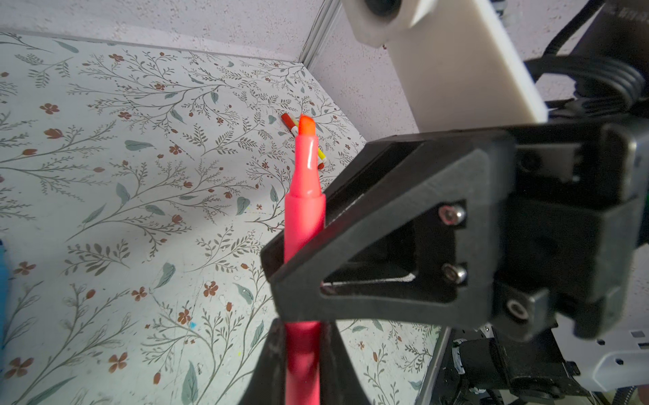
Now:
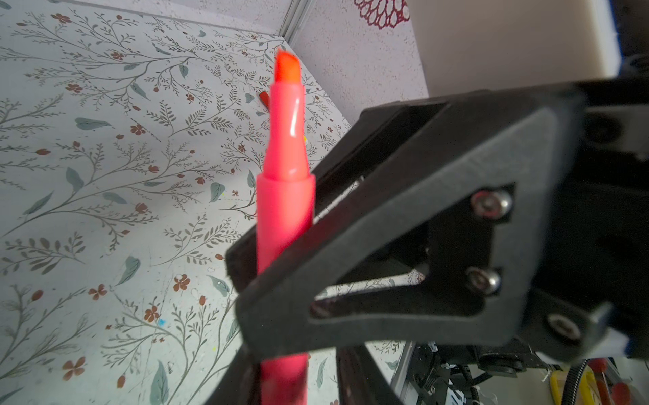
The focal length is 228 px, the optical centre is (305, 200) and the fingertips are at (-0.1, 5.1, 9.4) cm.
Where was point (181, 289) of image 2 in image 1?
[210, 294]
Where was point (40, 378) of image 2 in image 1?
[90, 369]
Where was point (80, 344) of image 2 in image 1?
[124, 340]
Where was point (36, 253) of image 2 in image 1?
[91, 257]
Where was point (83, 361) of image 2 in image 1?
[125, 356]
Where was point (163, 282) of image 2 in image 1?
[194, 287]
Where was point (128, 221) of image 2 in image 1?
[165, 230]
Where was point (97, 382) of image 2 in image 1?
[137, 376]
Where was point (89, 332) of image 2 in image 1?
[131, 330]
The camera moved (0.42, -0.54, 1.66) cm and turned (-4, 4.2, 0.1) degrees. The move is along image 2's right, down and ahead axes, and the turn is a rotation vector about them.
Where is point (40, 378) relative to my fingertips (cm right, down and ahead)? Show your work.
Match in image 1: (90, 369)
Lens distortion: small
With the camera's turn undone = (90, 369) rotated by (4, -4.2, -0.1) degrees = (68, 357)
Parallax in x = 68 - 40 = 28 px
Pixels from centre = 68 - 305 = -237 px
Depth = (focal length * move right - pixels from centre * move ahead) / parallax = (228 * 0.42 - (-237) * 1.66) / 28 = (95.76 - (-393.42)) / 28 = 489.18 / 28 = 17.5 cm
Right of the camera ~ -20.6 cm
Down from the camera ~ 13.0 cm
Offset = (right, down, depth) - fingertips = (-20.6, 13.0, 17.5) - (-0.1, 5.1, 9.4) = (-20.5, 7.9, 8.1) cm
Is that point where the fingertips would close? no
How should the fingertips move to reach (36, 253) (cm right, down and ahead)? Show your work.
Match in image 1: (91, 257)
Lens distortion: small
With the camera's turn undone = (91, 257) rotated by (4, -4.2, -0.1) degrees = (61, 244)
Parallax in x = 61 - 36 = 25 px
Pixels from centre = 61 - 305 = -244 px
Depth = (focal length * move right - pixels from centre * move ahead) / parallax = (228 * 0.42 - (-244) * 1.66) / 25 = (95.76 - (-405.04)) / 25 = 500.8 / 25 = 20.0 cm
Right of the camera ~ -23.8 cm
Down from the camera ~ 4.4 cm
Offset = (right, down, depth) - fingertips = (-23.8, 4.4, 20.0) - (-0.1, 5.1, 9.4) = (-23.7, -0.7, 10.6) cm
Is that point where the fingertips would close? no
